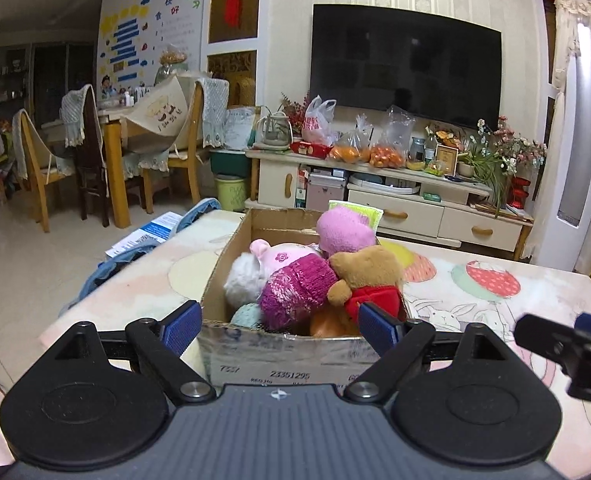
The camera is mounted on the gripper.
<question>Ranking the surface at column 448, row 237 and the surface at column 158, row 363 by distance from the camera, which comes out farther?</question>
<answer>The surface at column 448, row 237.</answer>
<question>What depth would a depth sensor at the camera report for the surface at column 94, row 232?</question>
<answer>54.8 inches.</answer>
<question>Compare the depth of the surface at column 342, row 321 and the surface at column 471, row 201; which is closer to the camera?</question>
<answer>The surface at column 342, row 321.</answer>
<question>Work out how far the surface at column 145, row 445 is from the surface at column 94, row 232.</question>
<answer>69.8 inches.</answer>
